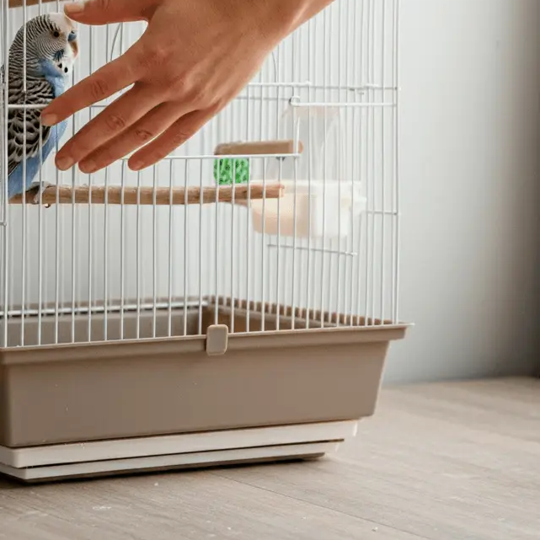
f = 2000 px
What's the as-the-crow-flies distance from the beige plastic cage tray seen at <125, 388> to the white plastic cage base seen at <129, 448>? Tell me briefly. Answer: It's about 3.9 centimetres.
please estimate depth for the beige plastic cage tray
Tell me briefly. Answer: 117.9 centimetres, roughly.
